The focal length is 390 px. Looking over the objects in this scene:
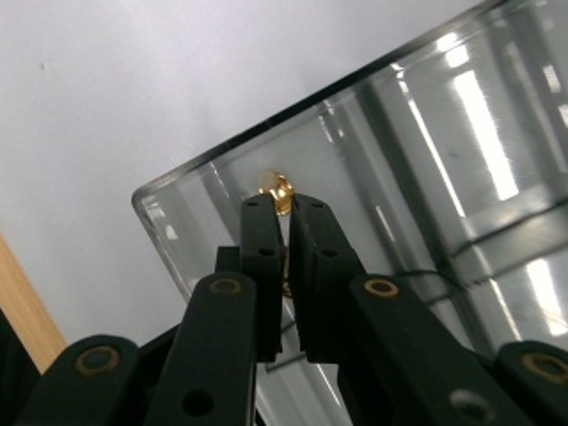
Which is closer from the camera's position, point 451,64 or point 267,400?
point 451,64

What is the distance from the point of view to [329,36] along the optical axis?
116 mm

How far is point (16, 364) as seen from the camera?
193mm

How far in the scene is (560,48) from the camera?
0.116m

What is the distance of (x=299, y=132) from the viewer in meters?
0.122

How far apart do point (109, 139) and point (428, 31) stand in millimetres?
105

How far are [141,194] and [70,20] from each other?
60 millimetres

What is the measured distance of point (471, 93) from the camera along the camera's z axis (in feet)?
0.392

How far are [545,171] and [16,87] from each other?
171 millimetres

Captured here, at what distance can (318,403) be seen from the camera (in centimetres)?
14.0

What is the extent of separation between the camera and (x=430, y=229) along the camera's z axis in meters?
0.127

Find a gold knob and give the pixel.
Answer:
(277,189)

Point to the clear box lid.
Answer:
[442,178]

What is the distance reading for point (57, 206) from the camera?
0.128 m

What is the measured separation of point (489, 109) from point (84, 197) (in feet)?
0.434

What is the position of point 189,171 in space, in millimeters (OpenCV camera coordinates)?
(-31, -14, 125)

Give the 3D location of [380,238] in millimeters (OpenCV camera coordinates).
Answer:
(31, 8, 128)
